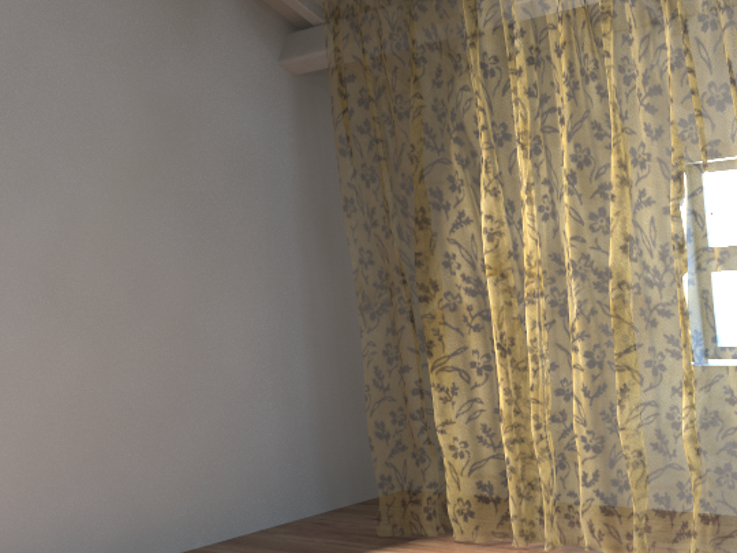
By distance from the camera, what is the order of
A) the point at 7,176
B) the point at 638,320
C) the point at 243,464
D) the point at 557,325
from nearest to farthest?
the point at 7,176
the point at 243,464
the point at 638,320
the point at 557,325

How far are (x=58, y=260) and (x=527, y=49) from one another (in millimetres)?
10457

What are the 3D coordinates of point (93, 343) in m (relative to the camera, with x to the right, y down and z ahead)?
(-1.22, 0.29, 5.45)

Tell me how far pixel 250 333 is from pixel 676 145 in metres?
15.5

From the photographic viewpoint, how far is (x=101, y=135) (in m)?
5.53

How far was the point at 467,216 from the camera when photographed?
15.3 meters

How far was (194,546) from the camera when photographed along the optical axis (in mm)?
5801

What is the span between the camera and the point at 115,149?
18.3 feet

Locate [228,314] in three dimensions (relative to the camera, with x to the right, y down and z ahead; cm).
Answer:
(-69, 19, 602)

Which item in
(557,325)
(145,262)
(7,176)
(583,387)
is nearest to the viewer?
(7,176)

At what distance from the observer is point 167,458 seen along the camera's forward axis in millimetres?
5712

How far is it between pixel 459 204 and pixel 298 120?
9384mm

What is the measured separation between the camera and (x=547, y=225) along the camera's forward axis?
1475 cm

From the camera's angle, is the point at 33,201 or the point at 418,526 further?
the point at 418,526

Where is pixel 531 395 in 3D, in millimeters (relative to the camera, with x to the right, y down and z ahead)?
(2842, 2060, 21132)

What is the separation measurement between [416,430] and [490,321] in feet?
6.11

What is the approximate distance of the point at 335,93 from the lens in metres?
16.7

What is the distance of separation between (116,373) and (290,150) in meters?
1.56

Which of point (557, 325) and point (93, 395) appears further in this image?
point (557, 325)

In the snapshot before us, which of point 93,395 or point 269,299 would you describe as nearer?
point 93,395

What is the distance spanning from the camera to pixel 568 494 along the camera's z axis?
14.5 metres

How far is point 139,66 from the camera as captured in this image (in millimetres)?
5706

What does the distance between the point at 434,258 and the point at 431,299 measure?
0.85 m
